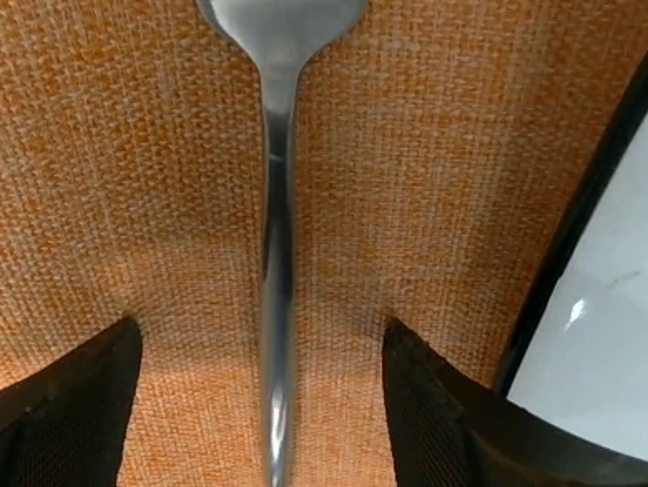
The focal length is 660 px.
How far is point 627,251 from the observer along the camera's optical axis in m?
0.122

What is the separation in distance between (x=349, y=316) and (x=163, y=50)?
0.234 ft

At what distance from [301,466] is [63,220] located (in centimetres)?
10.4

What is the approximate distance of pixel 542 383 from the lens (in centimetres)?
14.8

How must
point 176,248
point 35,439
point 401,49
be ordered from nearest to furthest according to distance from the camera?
1. point 35,439
2. point 401,49
3. point 176,248

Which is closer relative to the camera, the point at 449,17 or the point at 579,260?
the point at 449,17

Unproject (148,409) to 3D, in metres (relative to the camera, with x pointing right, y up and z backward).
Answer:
(-0.044, -0.042, -0.161)

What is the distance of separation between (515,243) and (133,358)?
8.3 centimetres

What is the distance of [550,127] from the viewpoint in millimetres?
115

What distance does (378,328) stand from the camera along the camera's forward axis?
15.0 cm

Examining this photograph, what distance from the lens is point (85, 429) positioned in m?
0.105

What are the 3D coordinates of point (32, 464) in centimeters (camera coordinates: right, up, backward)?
(-3.8, -2.9, -8.3)

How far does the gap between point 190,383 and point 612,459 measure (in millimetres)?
106

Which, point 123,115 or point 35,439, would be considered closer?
point 35,439

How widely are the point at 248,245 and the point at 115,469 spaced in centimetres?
5.1

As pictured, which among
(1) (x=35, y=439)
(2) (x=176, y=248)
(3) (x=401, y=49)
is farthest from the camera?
(2) (x=176, y=248)

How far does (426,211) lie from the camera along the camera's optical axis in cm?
12.8

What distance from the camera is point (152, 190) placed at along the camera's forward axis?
0.119m

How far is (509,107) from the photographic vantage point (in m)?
0.113

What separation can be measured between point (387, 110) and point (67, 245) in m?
0.065

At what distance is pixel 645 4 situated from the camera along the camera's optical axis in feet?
0.328

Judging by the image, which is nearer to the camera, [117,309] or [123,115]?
[123,115]

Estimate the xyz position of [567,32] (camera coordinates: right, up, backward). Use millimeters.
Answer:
(38, 33, -104)
